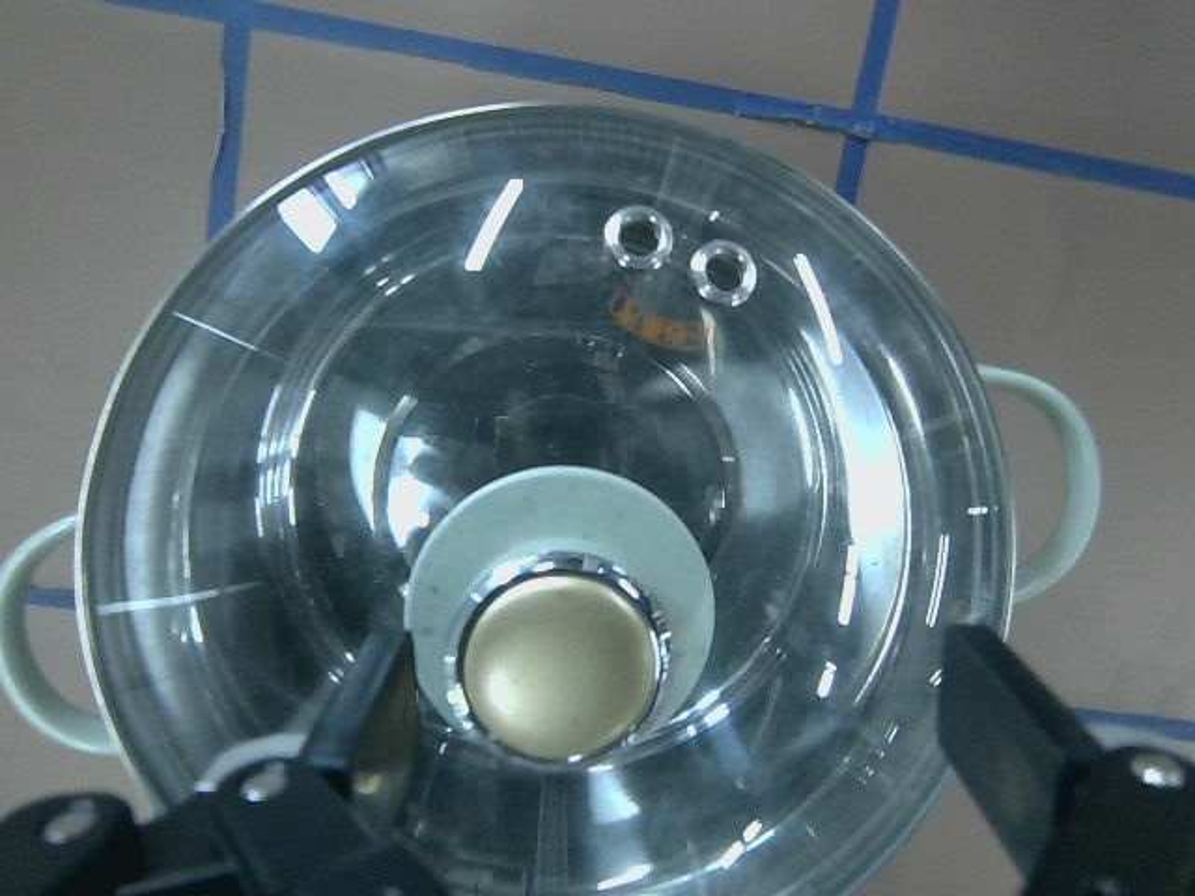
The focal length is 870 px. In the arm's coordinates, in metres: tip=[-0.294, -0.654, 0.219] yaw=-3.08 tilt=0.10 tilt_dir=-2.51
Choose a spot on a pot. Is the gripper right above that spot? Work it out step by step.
Pot: at (600, 532)
Spot straight below the gripper: (668, 635)
Error right in the picture ≈ -0.012 m
Error up in the picture ≈ 0.016 m
Picture right, in the arm's axes = (cos(yaw), sin(yaw)) = (cos(-3.08), sin(-3.08)) = (-0.998, -0.062)
Picture up, in the arm's axes = (-sin(yaw), cos(yaw)) = (0.062, -0.998)
Move = error right * picture right + error up * picture up = -0.012 * (-0.998, -0.062) + 0.016 * (0.062, -0.998) = (0.013, -0.015) m
Goal = tip + move = (-0.294, -0.654) + (0.013, -0.015) = (-0.281, -0.669) m
Distance to move = sqrt(0.013^2 + (-0.015)^2) = 0.01985 m
Lined up (within 0.02 m)? 0.01985 < 0.02, so yes
